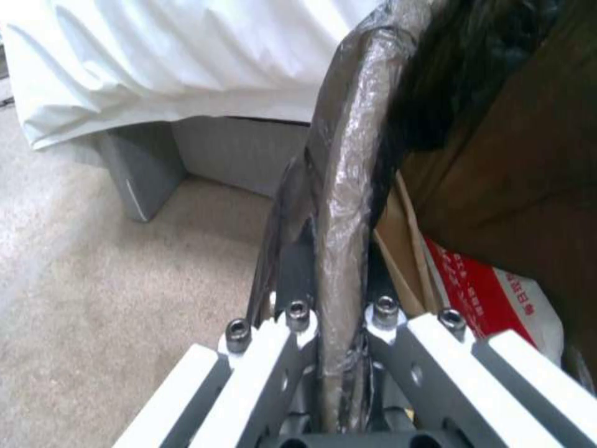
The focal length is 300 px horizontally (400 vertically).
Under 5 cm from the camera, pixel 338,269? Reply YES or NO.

NO.

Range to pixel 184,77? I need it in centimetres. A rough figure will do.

Approximately 39 cm.

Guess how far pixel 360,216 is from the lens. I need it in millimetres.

Approximately 101 mm.

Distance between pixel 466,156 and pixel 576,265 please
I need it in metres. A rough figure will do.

Approximately 0.09 m.

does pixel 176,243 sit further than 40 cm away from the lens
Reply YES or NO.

YES.

